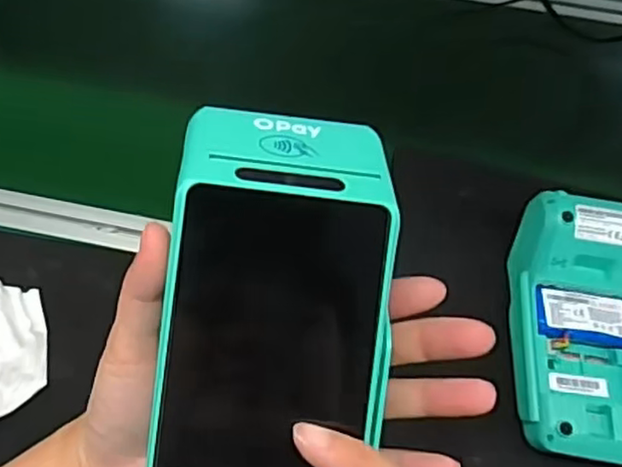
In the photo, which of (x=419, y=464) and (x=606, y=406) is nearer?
(x=419, y=464)

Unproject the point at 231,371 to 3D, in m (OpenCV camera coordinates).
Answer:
(-0.056, 0.092, 0.437)

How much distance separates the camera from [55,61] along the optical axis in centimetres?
111.7

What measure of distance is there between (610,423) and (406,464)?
26.6cm

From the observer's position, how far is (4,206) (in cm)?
62.7

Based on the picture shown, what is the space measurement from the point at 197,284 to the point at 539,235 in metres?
0.243

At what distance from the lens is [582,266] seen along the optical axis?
0.496m

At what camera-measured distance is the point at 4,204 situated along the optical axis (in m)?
0.629

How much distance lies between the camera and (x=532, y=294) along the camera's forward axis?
1.623ft

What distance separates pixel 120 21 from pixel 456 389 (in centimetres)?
103.0

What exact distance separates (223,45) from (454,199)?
2.175 feet

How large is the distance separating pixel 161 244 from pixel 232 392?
24.2 centimetres

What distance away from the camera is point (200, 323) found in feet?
1.419

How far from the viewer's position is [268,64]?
3.477ft

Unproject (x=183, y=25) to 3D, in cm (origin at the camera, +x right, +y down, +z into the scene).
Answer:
(-22.2, -36.1, 108.5)

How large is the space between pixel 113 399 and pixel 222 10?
942 mm

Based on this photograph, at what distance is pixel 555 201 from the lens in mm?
489

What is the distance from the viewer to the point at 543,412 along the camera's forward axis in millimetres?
464

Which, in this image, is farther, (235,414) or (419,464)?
(235,414)

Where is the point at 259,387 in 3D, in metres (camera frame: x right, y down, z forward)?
(-0.037, 0.102, 0.440)
